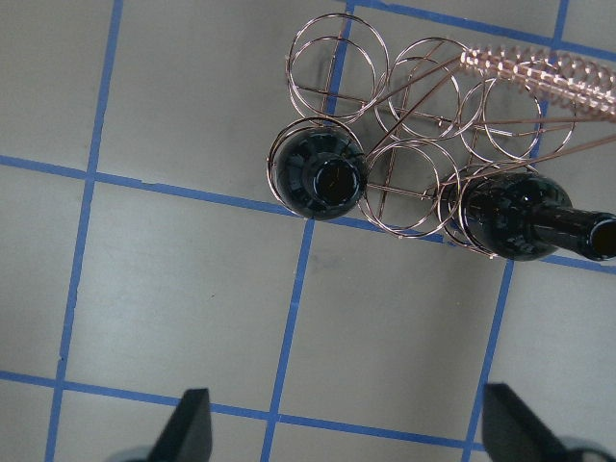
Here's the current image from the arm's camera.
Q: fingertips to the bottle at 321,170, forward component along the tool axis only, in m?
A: 0.089
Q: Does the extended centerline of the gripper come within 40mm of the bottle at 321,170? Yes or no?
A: No.
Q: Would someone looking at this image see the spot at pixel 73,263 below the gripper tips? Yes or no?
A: No.
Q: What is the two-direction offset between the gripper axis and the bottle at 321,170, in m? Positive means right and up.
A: -0.006, 0.084
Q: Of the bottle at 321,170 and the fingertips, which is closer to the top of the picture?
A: The bottle at 321,170.
